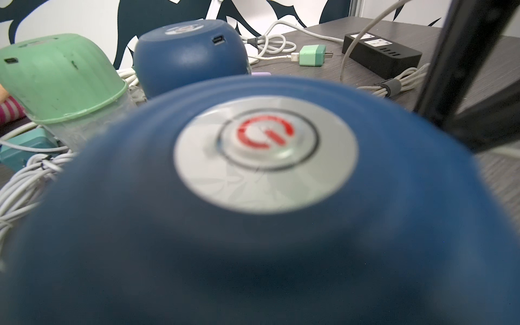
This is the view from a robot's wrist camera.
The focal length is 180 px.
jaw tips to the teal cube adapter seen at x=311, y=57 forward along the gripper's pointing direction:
32.7 centimetres.
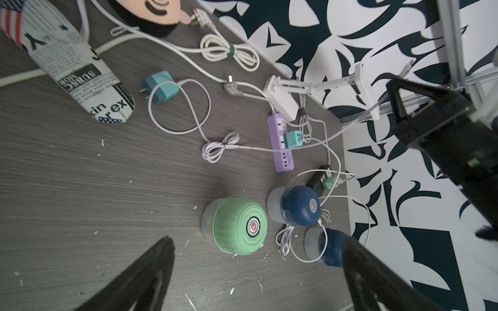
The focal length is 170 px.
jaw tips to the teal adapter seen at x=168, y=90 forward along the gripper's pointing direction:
25.7 centimetres.
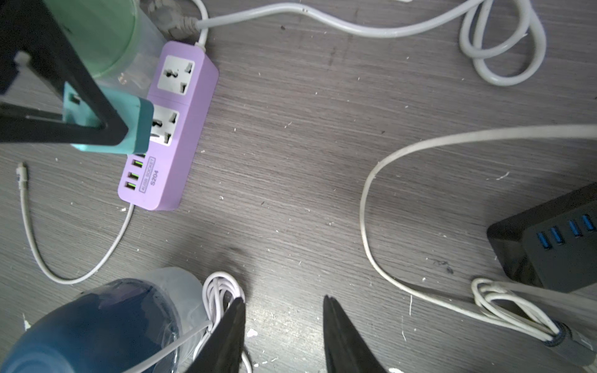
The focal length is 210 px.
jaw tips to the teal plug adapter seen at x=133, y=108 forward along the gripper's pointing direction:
9.0 centimetres.
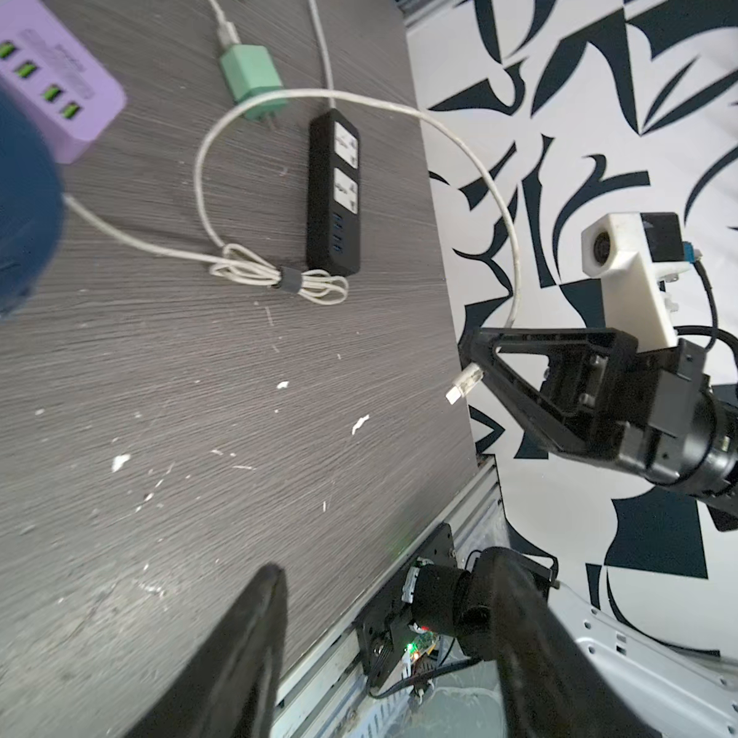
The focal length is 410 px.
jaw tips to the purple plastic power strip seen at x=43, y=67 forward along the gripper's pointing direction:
19.0 centimetres.
